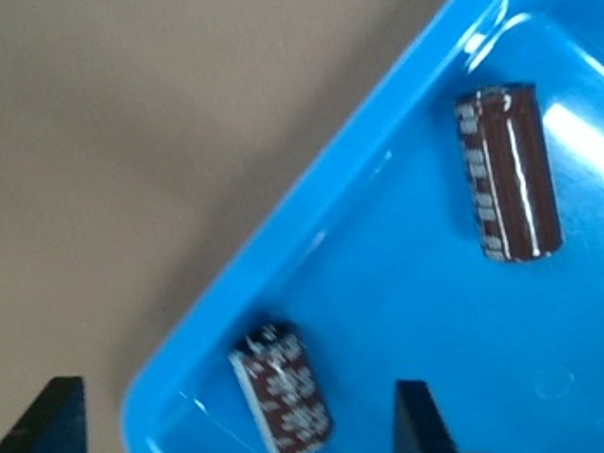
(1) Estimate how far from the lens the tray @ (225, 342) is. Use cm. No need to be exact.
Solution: Roughly 27 cm from the viewpoint.
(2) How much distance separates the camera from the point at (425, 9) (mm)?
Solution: The point at (425, 9) sits about 251 mm away.
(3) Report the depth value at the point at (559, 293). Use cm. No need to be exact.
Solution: Its depth is about 28 cm.
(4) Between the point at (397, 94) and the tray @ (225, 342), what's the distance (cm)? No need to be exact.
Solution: Around 12 cm.
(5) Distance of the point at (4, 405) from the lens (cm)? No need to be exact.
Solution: Approximately 31 cm.
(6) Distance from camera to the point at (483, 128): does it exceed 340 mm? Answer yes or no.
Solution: No.
